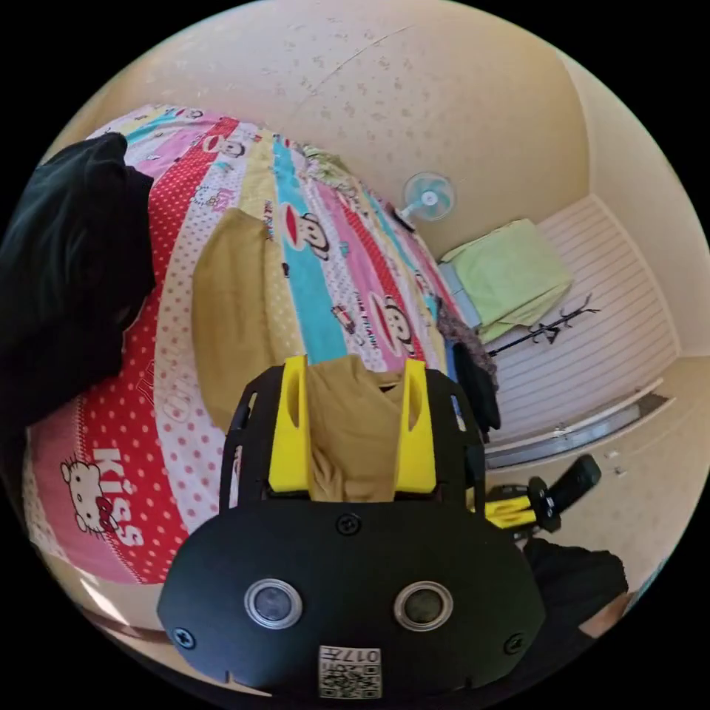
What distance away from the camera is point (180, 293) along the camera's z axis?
202 mm

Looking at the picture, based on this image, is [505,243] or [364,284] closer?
[364,284]

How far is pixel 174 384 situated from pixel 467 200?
2117 mm

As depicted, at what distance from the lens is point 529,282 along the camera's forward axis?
1443mm

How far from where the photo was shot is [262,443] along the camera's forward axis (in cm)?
7.2

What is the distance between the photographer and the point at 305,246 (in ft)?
1.395

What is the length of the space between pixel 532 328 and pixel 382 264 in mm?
1919

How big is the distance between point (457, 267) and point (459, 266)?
2.4cm

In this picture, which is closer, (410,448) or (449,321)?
(410,448)

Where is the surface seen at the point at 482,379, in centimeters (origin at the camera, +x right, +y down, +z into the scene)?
(47.5, 6.1, 70.3)

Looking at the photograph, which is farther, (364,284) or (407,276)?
(407,276)

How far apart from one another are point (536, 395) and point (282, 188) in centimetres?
261.6

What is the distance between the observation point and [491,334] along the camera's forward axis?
71.62 inches

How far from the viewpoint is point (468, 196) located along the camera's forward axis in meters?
1.248

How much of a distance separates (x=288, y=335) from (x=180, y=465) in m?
0.219

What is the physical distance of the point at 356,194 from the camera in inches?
33.87

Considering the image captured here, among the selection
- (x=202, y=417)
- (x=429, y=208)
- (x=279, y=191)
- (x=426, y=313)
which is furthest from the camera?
(x=429, y=208)

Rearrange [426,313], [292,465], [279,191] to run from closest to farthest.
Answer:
[292,465]
[279,191]
[426,313]

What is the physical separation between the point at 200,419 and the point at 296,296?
0.248 metres

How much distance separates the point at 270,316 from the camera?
288 mm

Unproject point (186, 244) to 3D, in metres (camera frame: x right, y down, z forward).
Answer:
(-0.260, -0.181, 0.223)

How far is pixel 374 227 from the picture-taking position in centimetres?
80.4

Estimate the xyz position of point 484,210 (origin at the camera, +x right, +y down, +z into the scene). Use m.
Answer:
(1.168, -1.398, 1.391)
